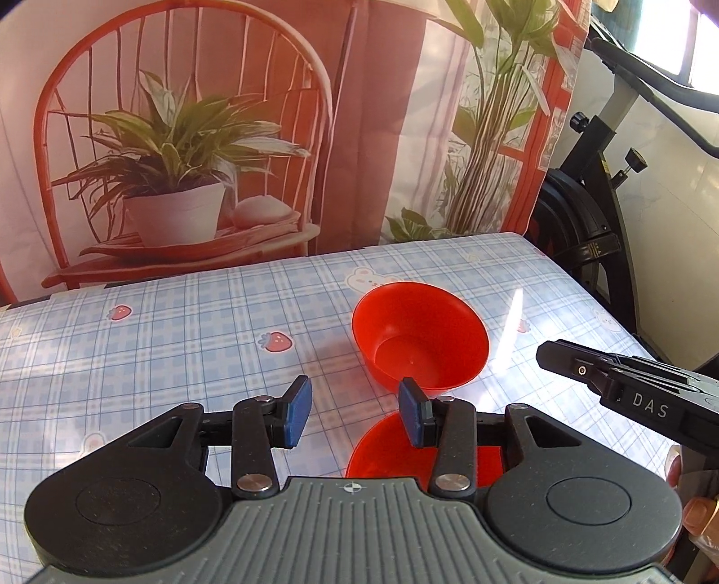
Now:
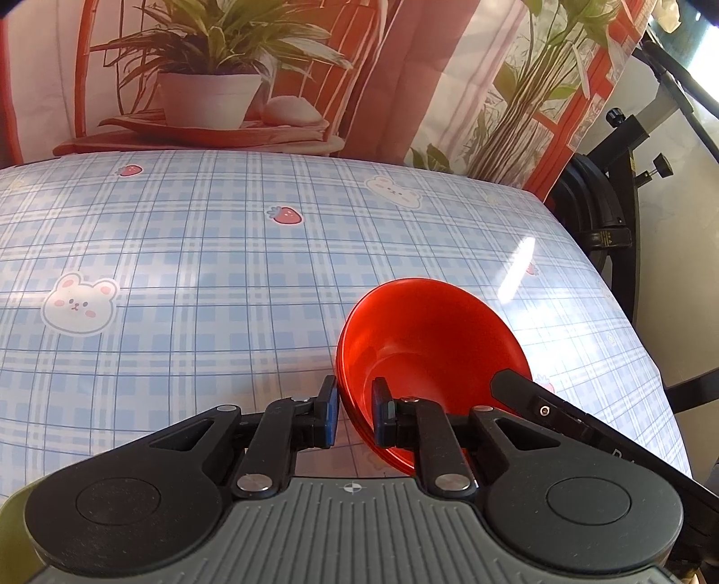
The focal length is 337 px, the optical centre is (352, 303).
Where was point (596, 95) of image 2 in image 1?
[556, 109]
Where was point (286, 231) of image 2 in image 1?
[280, 360]
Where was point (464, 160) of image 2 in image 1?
[440, 213]
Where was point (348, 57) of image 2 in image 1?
[303, 145]
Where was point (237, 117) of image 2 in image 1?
[209, 228]
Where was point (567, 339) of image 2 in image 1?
[567, 390]
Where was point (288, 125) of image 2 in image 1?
[261, 224]
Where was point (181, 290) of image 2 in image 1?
hidden
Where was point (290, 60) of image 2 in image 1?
[247, 162]
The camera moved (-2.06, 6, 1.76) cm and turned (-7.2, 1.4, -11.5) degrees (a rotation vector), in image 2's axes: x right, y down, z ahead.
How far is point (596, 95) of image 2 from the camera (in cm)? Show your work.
Same point in image 1: (556, 109)
Lens distortion: too large to triangulate
Depth by eye ~ 44.9 cm
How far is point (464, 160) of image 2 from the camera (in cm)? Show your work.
Same point in image 1: (440, 213)
Lens distortion: too large to triangulate
Depth by eye ~ 56.4 cm
